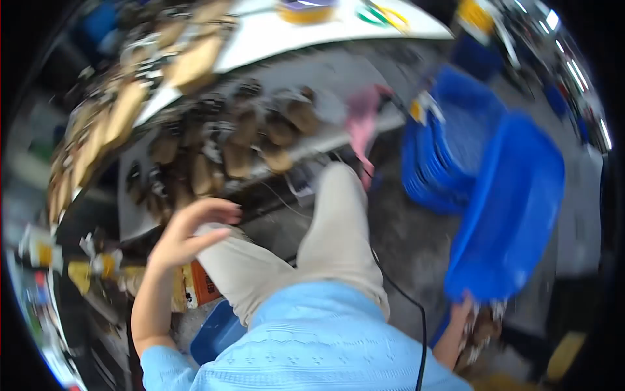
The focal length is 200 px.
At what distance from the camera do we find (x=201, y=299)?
679 mm

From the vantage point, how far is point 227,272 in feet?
1.719

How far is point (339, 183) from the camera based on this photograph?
0.617 m

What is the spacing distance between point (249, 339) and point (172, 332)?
1.251 meters

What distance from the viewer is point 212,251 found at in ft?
1.770

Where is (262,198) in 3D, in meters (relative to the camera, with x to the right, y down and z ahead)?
(-0.243, -0.012, 0.996)

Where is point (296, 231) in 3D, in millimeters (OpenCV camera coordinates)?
(-79, 165, 1095)

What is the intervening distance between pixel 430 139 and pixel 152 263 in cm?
83.4

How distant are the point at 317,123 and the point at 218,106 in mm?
414

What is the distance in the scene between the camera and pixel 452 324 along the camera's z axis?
15.00 inches

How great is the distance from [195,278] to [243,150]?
1.881 ft

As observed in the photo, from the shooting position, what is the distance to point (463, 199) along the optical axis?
22.46 inches

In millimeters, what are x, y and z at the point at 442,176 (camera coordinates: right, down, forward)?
(479, -91, 612)

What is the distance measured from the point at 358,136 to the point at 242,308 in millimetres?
610

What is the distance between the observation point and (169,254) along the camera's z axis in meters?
0.226

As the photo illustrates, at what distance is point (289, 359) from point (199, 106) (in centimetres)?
77.6

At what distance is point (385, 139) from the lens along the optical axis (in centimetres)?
98.5

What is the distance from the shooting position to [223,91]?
2.205 ft
